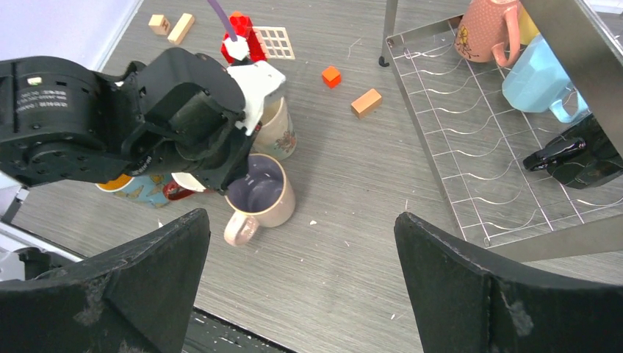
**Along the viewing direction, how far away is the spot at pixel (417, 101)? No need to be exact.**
565 mm

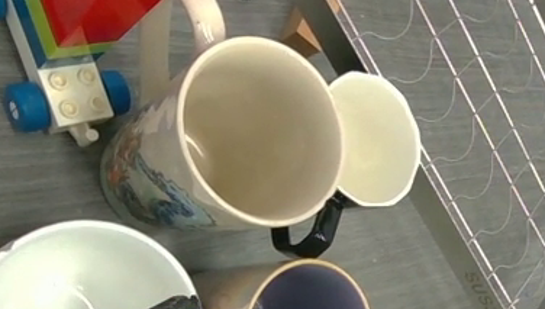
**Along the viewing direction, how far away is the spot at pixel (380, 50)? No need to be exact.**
562 mm

